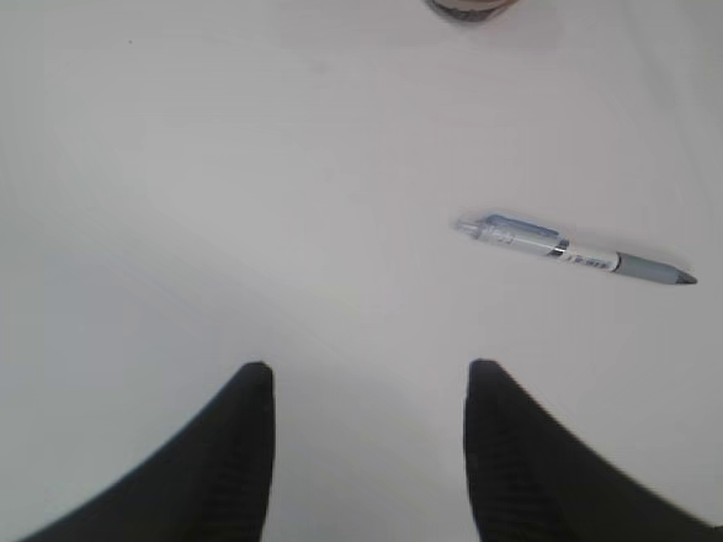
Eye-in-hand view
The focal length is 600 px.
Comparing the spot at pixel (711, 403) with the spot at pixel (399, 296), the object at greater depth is the spot at pixel (711, 403).
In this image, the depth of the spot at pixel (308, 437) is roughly 29.4 centimetres.
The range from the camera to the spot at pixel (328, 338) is 29.5 centimetres.
